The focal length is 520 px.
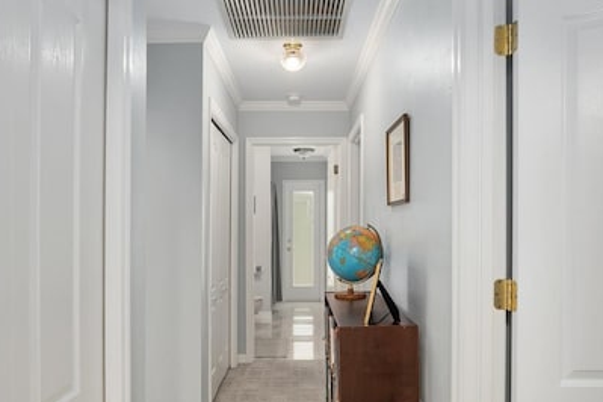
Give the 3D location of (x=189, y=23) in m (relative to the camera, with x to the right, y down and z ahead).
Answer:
(-0.64, -1.01, 3.02)

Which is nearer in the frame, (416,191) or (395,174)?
(416,191)

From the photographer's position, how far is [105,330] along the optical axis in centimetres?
153

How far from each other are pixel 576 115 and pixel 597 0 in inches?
12.4

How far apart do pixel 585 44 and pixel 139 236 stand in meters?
1.46

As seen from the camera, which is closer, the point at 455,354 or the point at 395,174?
the point at 455,354

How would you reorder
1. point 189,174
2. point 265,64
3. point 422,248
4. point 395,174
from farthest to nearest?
point 265,64 > point 189,174 > point 395,174 > point 422,248

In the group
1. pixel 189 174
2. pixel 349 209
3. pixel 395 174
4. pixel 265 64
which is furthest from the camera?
pixel 349 209

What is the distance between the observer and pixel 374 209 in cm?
345

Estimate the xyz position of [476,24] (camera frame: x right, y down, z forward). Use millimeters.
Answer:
(507, -508, 1534)

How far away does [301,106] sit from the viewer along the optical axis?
4.91 m

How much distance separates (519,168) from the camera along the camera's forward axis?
1412 mm

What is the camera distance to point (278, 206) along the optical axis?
875 centimetres

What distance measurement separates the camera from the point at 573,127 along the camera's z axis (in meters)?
1.40

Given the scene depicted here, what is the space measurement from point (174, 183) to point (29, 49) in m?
2.04

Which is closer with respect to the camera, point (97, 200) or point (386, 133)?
point (97, 200)

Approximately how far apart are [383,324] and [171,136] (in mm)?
1836

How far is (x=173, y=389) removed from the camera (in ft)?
10.2

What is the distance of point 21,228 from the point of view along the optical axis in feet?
3.59

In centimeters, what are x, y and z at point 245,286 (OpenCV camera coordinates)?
(-53, 82, 488)

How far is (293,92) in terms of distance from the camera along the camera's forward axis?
457 centimetres

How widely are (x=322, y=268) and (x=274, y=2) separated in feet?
20.6

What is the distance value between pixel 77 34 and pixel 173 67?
1811mm
